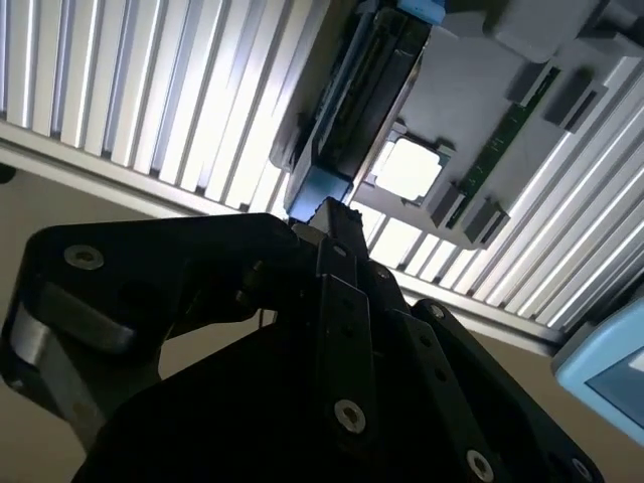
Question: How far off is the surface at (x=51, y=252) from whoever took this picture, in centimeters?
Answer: 7.2 cm

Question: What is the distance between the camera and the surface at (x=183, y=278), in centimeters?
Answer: 8.4 cm

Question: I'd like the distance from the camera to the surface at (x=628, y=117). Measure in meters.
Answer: 0.306 m

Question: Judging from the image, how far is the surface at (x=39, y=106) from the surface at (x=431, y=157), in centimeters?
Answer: 30.7 cm

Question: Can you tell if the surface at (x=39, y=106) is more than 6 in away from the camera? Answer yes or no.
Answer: yes

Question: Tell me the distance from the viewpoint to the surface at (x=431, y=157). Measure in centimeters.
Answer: 30.5 cm

